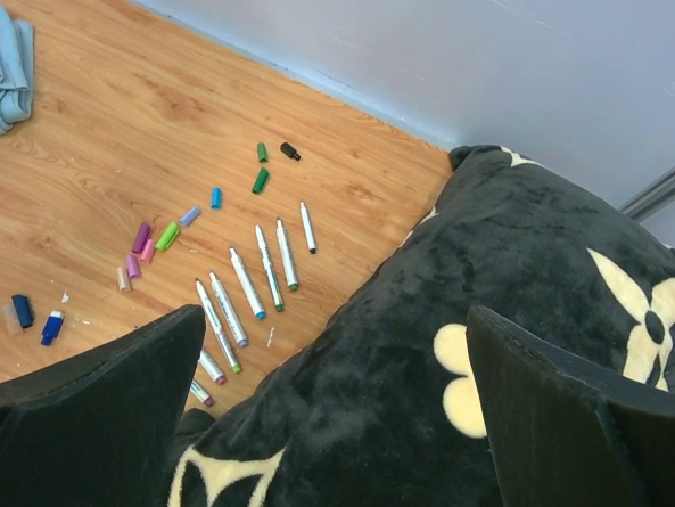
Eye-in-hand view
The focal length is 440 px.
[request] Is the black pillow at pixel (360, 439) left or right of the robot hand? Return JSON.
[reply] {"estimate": "right"}
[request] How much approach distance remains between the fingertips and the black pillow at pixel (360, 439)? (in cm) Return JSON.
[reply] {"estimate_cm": 3.7}
